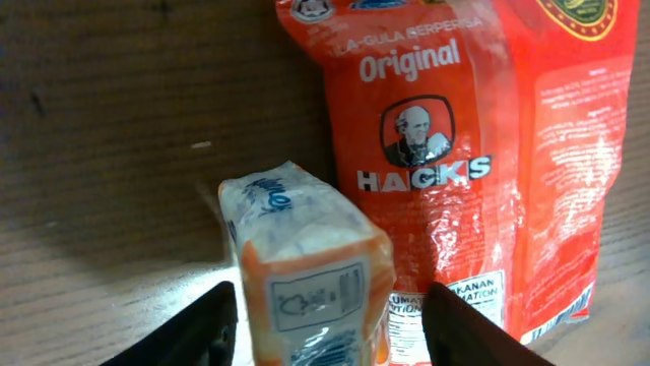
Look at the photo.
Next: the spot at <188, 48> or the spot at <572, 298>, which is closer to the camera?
the spot at <188, 48>
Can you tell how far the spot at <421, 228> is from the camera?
~8.7 centimetres
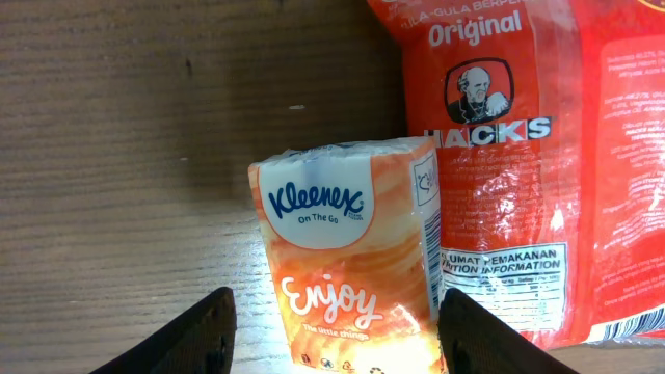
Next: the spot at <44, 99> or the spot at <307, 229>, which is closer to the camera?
the spot at <307, 229>
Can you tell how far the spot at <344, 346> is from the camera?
~9.2 centimetres
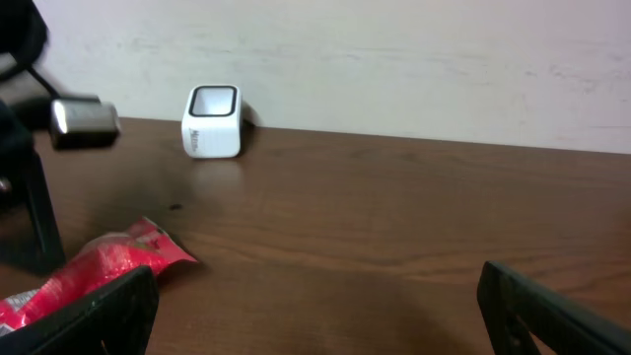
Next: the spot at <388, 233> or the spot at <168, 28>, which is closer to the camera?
the spot at <388, 233>
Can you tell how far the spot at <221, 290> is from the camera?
~29.1 centimetres
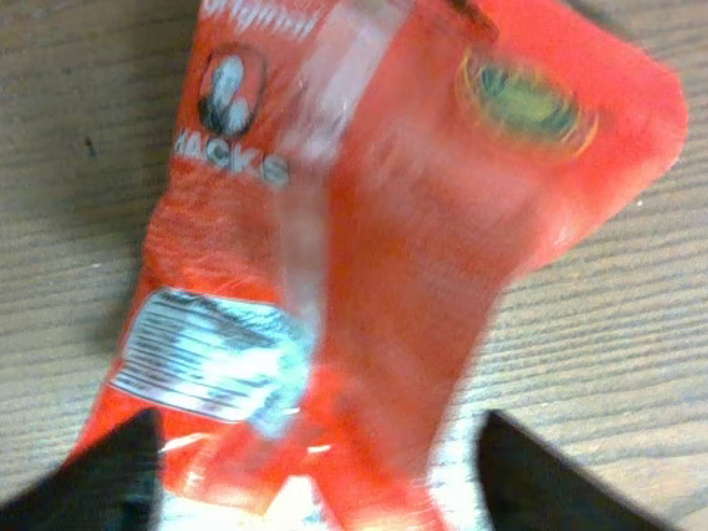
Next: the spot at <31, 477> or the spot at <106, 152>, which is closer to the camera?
the spot at <106, 152>
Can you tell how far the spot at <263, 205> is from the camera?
~10.1 centimetres
